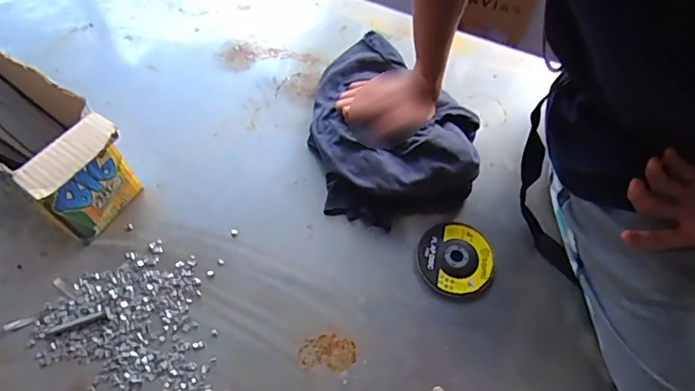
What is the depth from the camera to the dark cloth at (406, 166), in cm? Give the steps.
Edge pixels: (385, 38), (385, 231)
Physical size parallel to the image plane ≈ 25.6 cm
Size in pixels = 231 − 38 = 193 px
Focal length ≈ 490 px
Distance = focal length × physical size / size in pixels = 490 × 25.6 / 193 = 65.0 cm
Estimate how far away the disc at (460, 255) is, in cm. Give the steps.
Edge pixels: (416, 260), (494, 260)
Physical size parallel to the image plane ≈ 9.3 cm
Size in pixels = 494 − 416 = 78 px
Distance = focal length × physical size / size in pixels = 490 × 9.3 / 78 = 58.4 cm
